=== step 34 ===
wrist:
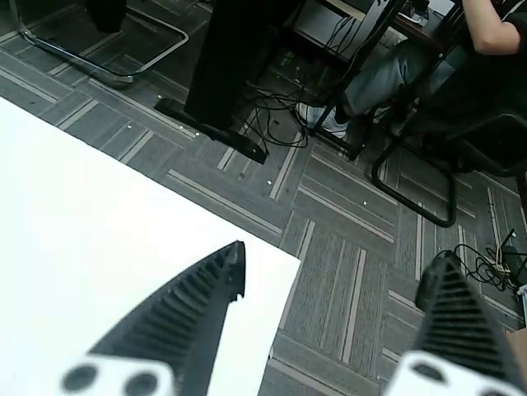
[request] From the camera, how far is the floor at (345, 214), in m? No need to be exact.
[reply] 1.5
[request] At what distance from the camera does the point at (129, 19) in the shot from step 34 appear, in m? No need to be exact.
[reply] 1.6
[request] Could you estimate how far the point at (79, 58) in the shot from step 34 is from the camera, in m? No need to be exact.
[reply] 1.4
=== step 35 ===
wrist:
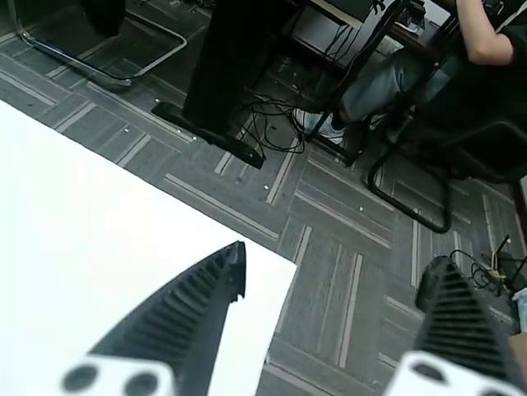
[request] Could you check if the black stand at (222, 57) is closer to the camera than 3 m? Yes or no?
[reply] yes
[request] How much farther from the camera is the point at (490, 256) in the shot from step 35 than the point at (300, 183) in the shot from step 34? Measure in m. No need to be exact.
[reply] 0.2
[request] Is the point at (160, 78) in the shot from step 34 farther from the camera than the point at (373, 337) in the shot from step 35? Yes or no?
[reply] yes
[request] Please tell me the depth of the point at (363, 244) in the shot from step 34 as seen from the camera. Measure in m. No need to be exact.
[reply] 1.4
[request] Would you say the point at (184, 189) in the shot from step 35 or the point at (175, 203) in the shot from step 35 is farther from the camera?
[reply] point at (184, 189) in the shot from step 35
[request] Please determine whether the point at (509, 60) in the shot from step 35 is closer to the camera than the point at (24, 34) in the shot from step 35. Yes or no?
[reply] yes
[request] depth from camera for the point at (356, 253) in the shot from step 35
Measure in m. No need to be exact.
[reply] 1.4
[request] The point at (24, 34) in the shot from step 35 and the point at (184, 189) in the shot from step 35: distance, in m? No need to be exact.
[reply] 0.8
